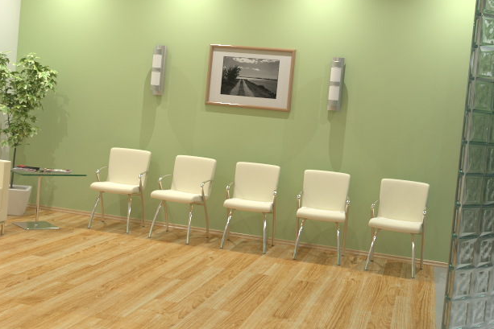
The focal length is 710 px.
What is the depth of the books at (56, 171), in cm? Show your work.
Edge pixels: (37, 170), (70, 173)
Physical size: about 36.0 cm
Apparent size = sqrt((70 - 37)^2 + (173 - 170)^2) = 33 px
Distance from the camera = focal length * physical size / apparent size = 710 * 36.0 / 33 = 774.5 cm
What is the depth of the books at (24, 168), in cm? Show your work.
Edge pixels: (14, 167), (40, 169)
Physical size: about 28.0 cm
Apparent size = sqrt((40 - 14)^2 + (169 - 167)^2) = 26 px
Distance from the camera = focal length * physical size / apparent size = 710 * 28.0 / 26 = 764.6 cm
